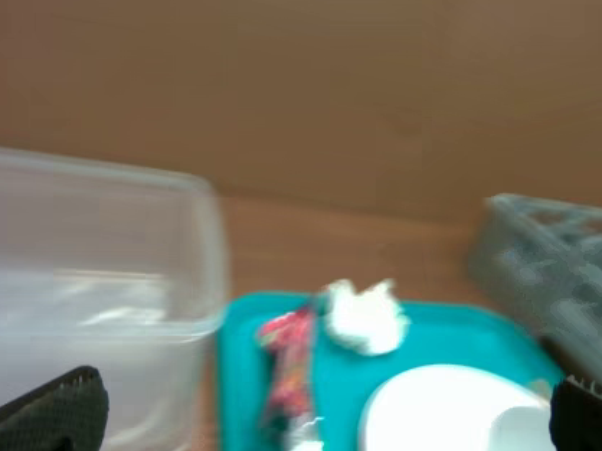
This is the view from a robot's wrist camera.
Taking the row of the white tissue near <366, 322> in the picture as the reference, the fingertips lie below it.
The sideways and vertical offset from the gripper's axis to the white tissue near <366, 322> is 3.0cm to the right and 17.2cm down.
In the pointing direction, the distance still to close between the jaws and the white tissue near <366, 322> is 24.8cm.
